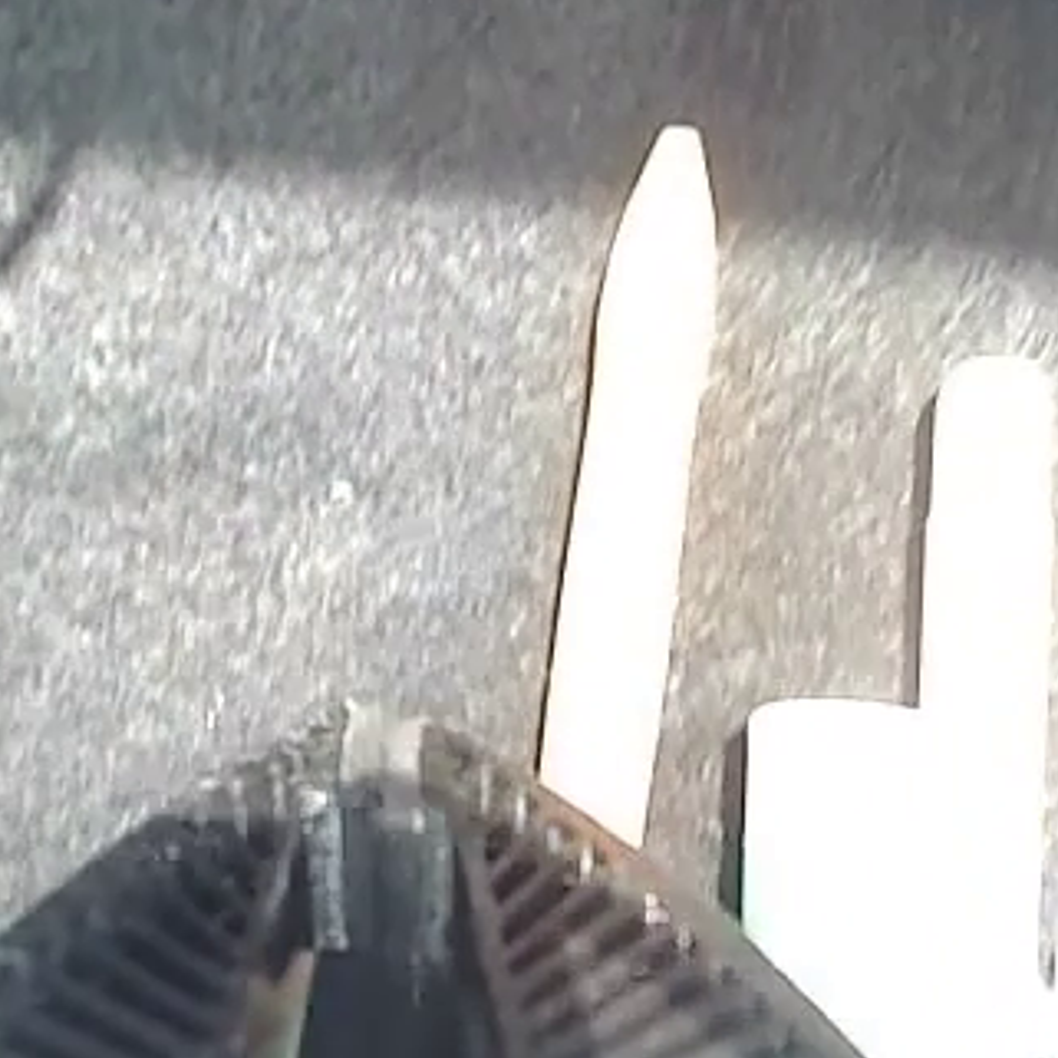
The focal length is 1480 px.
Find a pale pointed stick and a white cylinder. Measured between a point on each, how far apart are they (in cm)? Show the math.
Pale pointed stick: at (624, 509), depth ≈ 16.0 cm
White cylinder: at (990, 545), depth ≈ 16.6 cm
Offset across the image ≈ 4.1 cm
Depth offset = 16.6 - 16.0 = 0.6 cm
Straight-line distance = √(offset across the image² + depth offset²) = √(4.1² + 0.6²) = 4.1 cm
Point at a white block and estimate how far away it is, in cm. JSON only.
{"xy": [884, 858], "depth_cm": 16.4}
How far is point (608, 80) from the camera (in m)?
0.16
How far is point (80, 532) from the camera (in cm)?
15.8
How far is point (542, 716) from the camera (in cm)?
16.2
